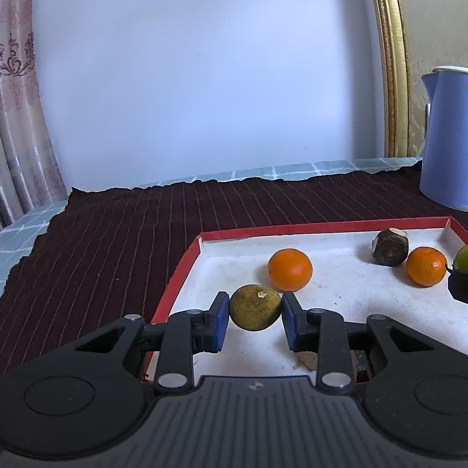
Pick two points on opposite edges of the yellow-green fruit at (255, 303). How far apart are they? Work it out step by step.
Physical size: about 2.5 cm
Edge pixels: (255, 284), (255, 331)
Size in the image = 331 - 284 = 47 px
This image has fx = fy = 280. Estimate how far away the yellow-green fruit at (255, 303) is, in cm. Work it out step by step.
Distance = focal length * physical size / size in the image = 280 * 2.5 / 47 = 14.9 cm
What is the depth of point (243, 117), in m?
0.797
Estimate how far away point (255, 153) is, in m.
0.851
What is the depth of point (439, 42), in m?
0.514
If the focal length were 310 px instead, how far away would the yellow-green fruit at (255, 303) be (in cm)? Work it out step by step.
Distance = focal length * physical size / size in the image = 310 * 2.5 / 47 = 16.5 cm
